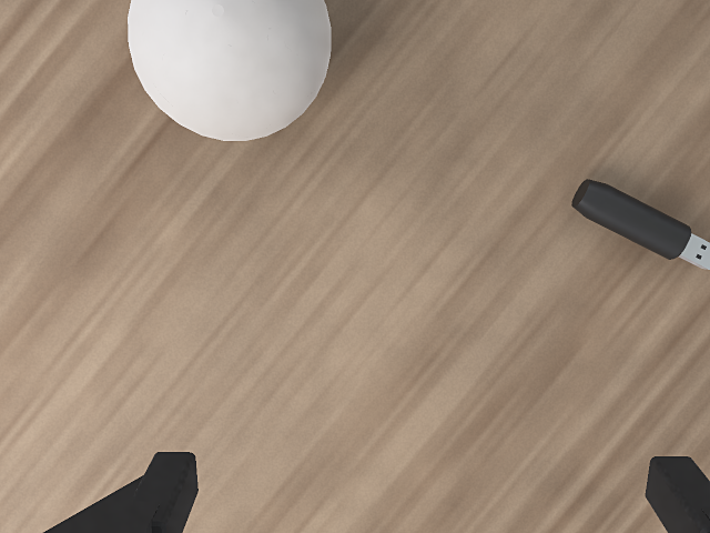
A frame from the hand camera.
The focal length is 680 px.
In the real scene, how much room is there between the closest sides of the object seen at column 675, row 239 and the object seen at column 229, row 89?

~3.6 in

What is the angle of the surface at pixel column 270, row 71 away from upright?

~53°

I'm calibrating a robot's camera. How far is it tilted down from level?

~84°

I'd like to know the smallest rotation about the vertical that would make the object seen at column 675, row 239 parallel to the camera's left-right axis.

~26°

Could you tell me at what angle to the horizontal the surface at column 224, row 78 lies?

~36°

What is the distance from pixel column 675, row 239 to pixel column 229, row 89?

~5.9 in

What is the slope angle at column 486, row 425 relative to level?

~0°

